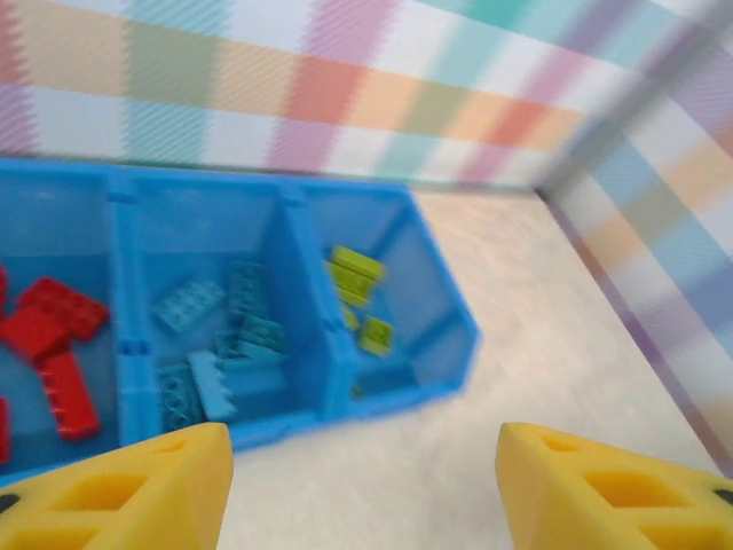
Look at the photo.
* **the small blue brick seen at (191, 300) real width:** 37 millimeters
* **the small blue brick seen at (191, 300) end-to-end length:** 62 millimeters
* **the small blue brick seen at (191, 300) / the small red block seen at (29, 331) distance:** 132 millimeters
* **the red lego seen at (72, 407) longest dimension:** 68 millimeters
